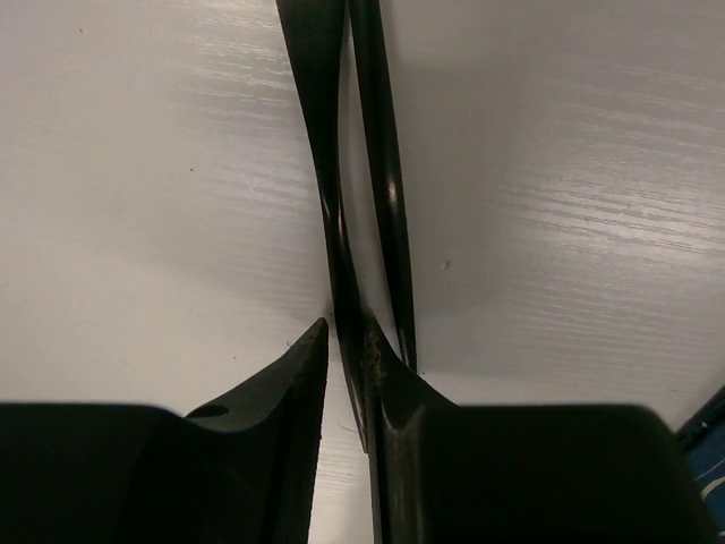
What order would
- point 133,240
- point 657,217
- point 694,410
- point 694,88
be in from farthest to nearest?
point 694,410 > point 133,240 > point 657,217 > point 694,88

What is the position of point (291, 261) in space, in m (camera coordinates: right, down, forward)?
(-0.022, -0.005, 0.136)

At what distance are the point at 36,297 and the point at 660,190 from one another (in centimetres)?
20.0

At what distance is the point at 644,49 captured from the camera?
0.298 feet

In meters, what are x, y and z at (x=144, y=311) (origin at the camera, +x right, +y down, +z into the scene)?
(-0.077, 0.012, 0.157)

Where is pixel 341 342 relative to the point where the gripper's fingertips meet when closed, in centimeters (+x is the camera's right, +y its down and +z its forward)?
(-0.1, 0.6, 0.5)

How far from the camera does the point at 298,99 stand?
0.10 metres

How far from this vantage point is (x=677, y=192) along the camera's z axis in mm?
110

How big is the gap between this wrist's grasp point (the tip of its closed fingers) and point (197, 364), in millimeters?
66

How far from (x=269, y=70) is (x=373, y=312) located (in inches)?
3.04

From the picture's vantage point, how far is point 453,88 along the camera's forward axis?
0.10m

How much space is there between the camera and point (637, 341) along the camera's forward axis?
14.4cm

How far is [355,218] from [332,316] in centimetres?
4.1

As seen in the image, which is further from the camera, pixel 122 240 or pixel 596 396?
pixel 596 396

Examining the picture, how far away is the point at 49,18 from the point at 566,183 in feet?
0.41

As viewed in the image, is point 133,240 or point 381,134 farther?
point 133,240

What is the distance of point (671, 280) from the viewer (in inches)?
5.01

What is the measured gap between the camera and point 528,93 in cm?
9.9

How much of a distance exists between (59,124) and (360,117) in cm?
7.9

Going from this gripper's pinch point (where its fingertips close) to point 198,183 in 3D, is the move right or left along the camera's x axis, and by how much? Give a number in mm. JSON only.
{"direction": "left", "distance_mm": 39}

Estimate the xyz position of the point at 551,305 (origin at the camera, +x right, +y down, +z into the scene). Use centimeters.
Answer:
(5.9, 0.9, 13.8)

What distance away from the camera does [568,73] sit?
0.10 metres

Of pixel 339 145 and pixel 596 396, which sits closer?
pixel 339 145

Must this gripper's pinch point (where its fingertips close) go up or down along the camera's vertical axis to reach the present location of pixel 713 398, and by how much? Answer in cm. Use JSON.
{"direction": "down", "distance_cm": 2.7}

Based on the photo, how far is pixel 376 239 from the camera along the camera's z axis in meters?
0.13

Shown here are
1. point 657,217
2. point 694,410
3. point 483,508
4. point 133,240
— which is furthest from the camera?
point 694,410

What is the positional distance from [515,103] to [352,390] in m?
0.12
